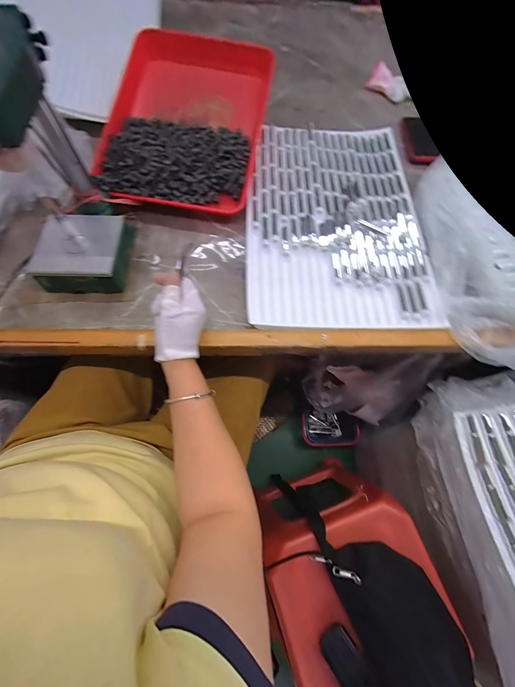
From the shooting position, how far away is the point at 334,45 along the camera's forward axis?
2.806 feet

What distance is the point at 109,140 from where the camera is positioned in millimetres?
525

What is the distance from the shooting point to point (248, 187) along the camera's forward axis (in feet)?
1.693

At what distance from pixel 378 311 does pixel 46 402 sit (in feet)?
1.852

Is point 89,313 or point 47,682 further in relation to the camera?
point 89,313

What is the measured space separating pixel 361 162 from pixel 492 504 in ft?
2.189

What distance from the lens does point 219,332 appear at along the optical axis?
1.362 feet

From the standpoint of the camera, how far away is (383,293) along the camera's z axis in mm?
458

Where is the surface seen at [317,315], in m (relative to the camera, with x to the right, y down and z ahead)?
(0.096, -0.045, 0.439)

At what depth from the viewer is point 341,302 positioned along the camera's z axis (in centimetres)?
45.0

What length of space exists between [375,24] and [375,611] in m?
1.499

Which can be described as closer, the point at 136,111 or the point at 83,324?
the point at 83,324

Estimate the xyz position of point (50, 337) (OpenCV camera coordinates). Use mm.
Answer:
(-300, -8, 396)

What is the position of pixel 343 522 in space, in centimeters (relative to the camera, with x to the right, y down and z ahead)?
(16.5, 34.1, 52.0)

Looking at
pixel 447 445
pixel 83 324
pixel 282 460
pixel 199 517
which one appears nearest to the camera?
pixel 199 517

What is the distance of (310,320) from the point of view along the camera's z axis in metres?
0.436

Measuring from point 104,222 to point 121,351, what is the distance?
215mm

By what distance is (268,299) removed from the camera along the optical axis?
1.450ft

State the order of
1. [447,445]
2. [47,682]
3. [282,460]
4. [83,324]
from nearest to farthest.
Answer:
[47,682], [83,324], [447,445], [282,460]

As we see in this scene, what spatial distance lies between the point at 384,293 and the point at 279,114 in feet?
2.016

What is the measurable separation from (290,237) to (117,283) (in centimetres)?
30.8

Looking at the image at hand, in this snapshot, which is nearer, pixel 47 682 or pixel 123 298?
pixel 47 682

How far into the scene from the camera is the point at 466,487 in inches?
18.20
